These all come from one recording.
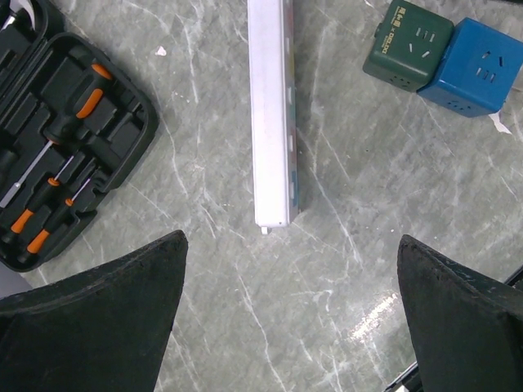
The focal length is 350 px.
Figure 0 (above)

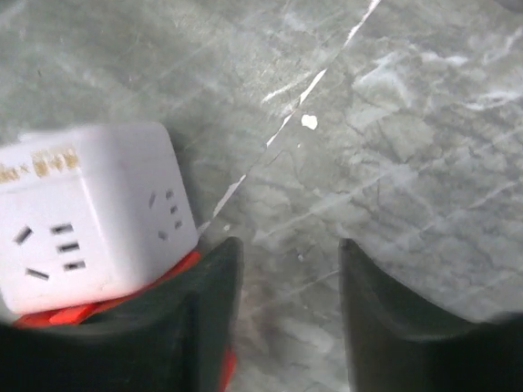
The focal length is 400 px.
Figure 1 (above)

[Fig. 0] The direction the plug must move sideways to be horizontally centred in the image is left.
